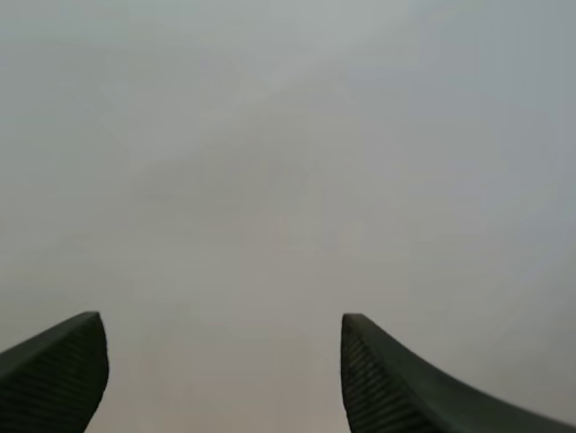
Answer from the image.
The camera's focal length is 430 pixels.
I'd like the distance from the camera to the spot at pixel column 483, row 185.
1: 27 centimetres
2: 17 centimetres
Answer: 1: 27 centimetres
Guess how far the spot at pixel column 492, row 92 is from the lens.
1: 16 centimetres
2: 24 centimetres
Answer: 2: 24 centimetres
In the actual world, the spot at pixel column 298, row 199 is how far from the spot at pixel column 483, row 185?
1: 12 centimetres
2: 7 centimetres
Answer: 1: 12 centimetres
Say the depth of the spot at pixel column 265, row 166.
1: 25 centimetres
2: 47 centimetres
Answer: 1: 25 centimetres
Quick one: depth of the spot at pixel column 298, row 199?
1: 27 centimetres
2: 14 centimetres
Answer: 1: 27 centimetres
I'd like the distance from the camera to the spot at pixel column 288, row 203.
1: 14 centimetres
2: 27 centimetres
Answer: 2: 27 centimetres
